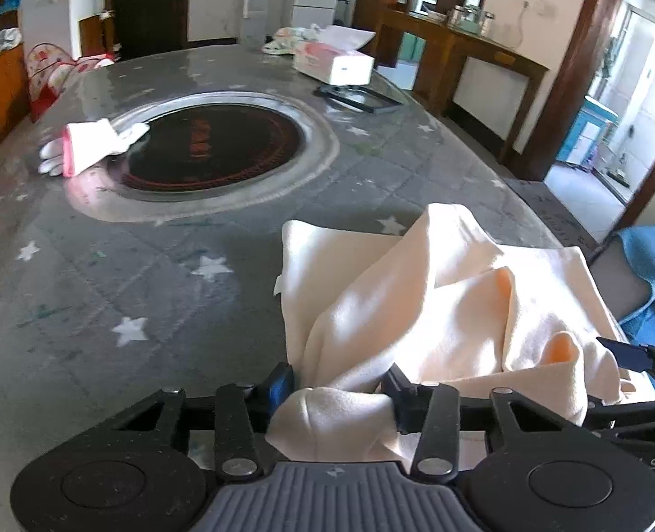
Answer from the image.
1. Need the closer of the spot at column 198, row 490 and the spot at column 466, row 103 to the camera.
the spot at column 198, row 490
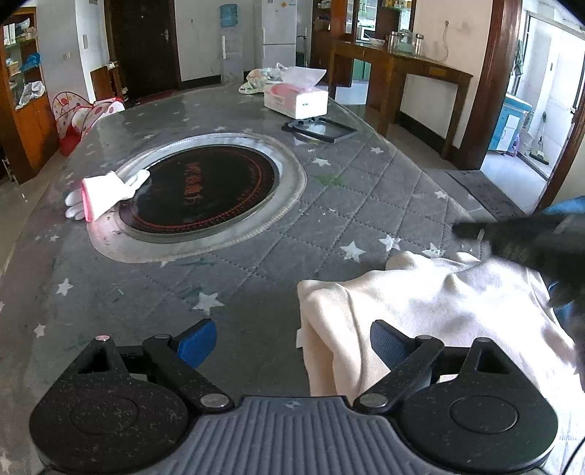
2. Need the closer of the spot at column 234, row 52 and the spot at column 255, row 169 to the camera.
the spot at column 255, row 169
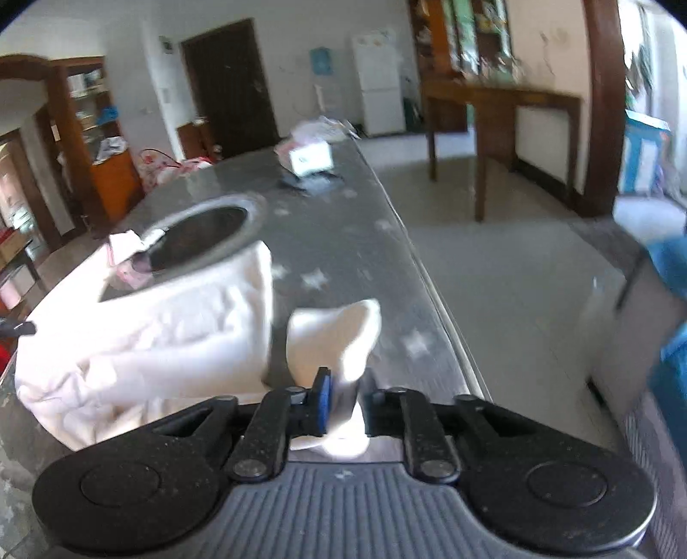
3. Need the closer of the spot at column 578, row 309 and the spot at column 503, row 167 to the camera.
the spot at column 578, row 309
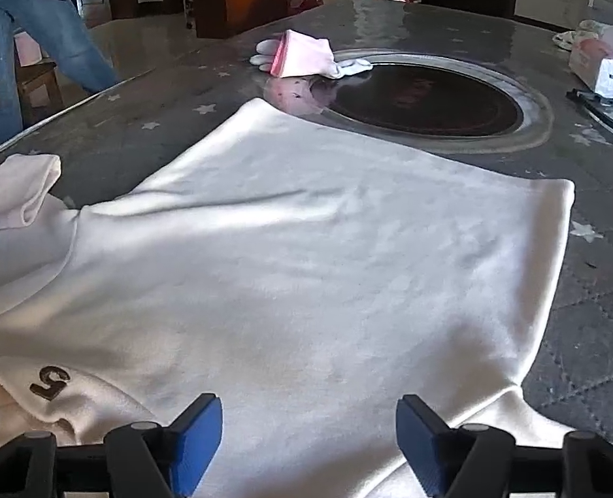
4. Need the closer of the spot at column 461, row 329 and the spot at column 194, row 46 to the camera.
the spot at column 461, row 329
